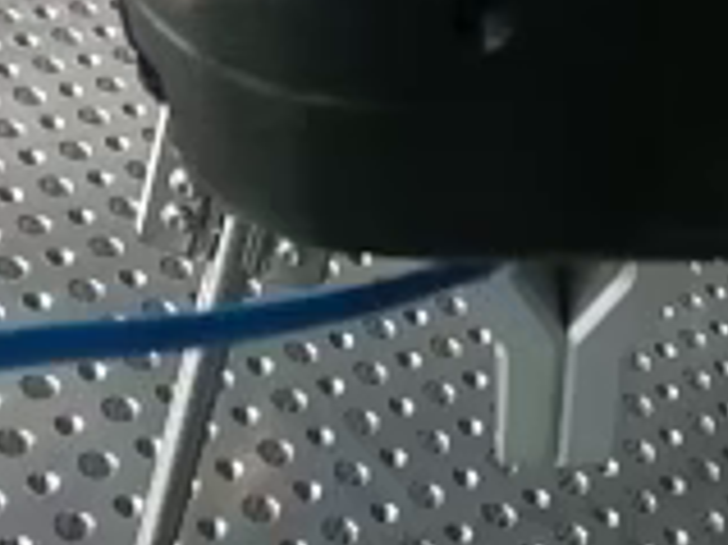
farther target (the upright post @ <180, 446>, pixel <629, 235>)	upright post @ <180, 446>
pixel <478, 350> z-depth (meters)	0.404
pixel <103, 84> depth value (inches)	18.2
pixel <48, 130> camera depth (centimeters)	43.1
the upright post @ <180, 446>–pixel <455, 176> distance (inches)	7.3
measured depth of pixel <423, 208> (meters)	0.090
